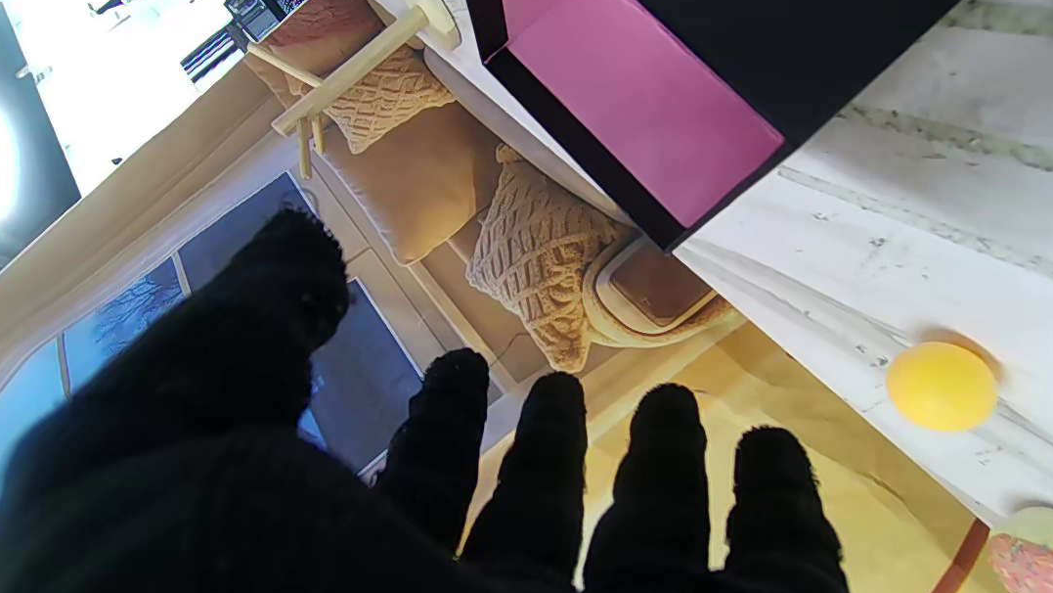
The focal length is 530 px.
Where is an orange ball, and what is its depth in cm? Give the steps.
Pixel: (940, 386)
Edge pixels: (937, 431), (946, 341)
Apparent size = √((946 − 937)² + (431 − 341)²) = 90 px
True size ≈ 4.1 cm
Depth = focal length × true size / apparent size = 530 × 4.1 / 90 = 24.1 cm
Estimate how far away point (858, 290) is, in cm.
27.8
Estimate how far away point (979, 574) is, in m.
0.39
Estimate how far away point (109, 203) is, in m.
0.93
